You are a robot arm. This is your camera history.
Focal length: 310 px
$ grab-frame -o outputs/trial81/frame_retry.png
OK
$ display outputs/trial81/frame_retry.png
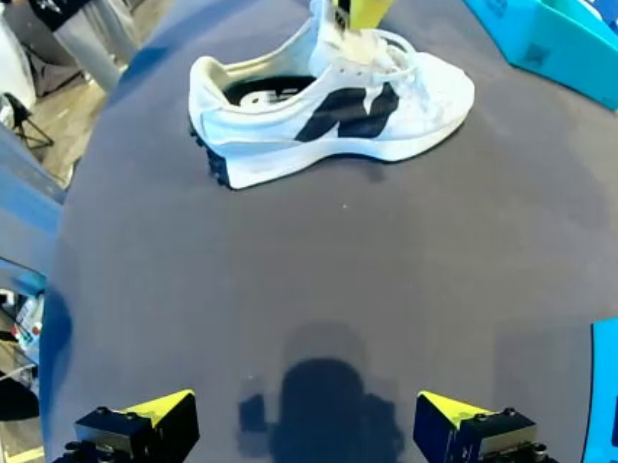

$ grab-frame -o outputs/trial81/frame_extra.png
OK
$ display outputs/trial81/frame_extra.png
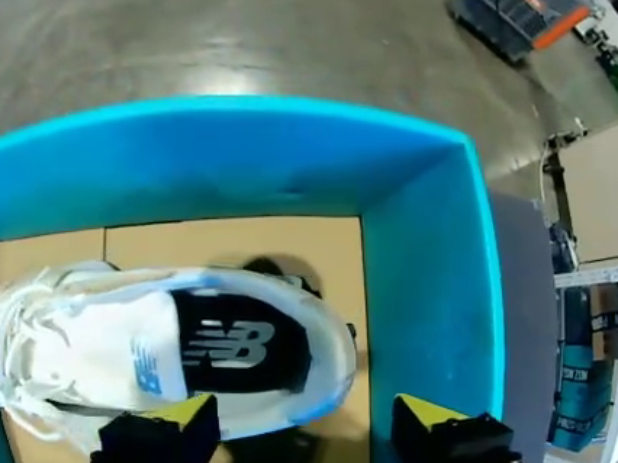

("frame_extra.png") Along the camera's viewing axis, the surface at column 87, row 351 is 0.112 m out.
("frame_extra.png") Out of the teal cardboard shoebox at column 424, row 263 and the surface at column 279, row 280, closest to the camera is the surface at column 279, row 280.
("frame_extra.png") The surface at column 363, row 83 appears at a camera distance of 1.369 m.
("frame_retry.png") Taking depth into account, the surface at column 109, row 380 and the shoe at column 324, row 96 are 0.323 m apart.
